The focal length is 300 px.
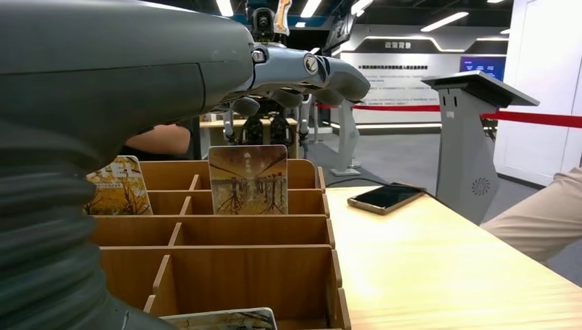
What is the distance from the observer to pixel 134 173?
21.0 cm

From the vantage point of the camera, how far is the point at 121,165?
207mm

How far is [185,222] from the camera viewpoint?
20.8cm
